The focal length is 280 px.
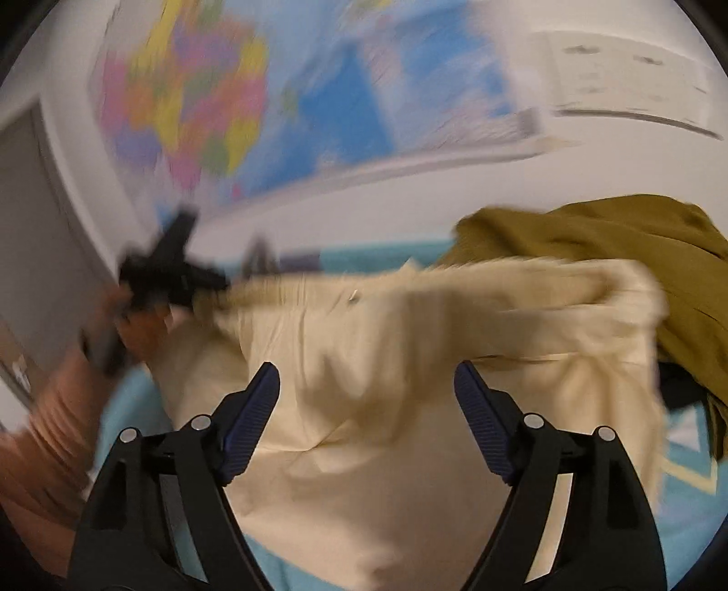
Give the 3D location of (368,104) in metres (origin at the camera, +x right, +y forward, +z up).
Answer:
(0.004, 0.242, 0.196)

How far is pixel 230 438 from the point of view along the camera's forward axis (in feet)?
0.204

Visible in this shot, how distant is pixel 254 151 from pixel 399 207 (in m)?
0.216

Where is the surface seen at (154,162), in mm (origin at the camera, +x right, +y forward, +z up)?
(-436, 411, 274)

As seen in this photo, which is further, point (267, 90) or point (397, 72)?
point (267, 90)

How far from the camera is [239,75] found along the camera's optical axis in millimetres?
249

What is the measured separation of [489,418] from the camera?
0.236 feet

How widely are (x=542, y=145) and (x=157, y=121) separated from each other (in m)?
0.593

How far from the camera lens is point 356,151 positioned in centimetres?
28.5

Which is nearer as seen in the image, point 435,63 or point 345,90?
point 435,63

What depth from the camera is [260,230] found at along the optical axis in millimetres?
427

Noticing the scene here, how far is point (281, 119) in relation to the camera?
0.933 ft

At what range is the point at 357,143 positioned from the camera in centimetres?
27.8

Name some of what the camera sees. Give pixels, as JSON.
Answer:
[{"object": "olive garment", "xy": [614, 255]}, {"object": "cream garment", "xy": [410, 364]}]

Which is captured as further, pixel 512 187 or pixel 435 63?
pixel 512 187

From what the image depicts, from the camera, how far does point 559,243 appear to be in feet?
0.587

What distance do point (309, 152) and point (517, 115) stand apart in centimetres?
23.7

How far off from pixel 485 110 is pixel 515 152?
0.050m
